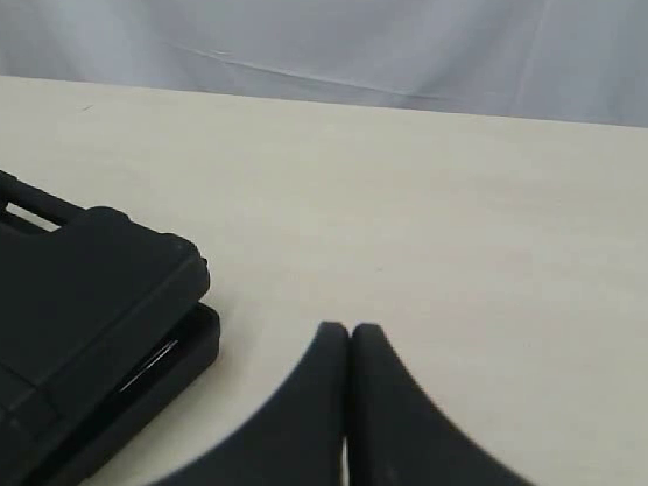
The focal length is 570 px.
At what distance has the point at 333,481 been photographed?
63 millimetres

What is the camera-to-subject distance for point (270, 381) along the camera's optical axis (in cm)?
33.6

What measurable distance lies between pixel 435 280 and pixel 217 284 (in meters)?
0.155

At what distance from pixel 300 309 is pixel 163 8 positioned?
864mm

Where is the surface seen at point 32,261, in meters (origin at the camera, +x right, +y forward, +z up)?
(-0.153, 0.308, -0.010)

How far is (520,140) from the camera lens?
0.601 metres

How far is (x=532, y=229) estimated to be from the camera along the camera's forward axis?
0.467 m

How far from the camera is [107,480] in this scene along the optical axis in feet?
0.942

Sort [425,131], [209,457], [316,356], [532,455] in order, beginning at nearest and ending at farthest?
[209,457], [316,356], [532,455], [425,131]

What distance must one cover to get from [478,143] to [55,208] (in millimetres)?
410

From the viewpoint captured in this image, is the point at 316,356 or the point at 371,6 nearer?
the point at 316,356

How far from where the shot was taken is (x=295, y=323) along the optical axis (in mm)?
374

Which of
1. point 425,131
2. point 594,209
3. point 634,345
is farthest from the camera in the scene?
point 425,131

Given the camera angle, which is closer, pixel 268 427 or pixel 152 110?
pixel 268 427

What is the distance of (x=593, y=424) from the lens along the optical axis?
12.49 inches

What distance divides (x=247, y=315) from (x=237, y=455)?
12.37 inches

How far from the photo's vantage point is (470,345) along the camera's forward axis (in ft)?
1.189

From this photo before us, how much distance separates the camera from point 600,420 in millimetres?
319

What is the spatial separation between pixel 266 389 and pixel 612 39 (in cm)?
85.0

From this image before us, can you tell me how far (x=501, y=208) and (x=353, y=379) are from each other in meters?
0.425

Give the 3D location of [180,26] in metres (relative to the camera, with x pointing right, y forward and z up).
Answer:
(-0.269, 1.071, 0.405)

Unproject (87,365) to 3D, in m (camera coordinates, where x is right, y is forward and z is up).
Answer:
(-0.107, 0.268, -0.056)

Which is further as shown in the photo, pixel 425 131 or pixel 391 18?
pixel 391 18
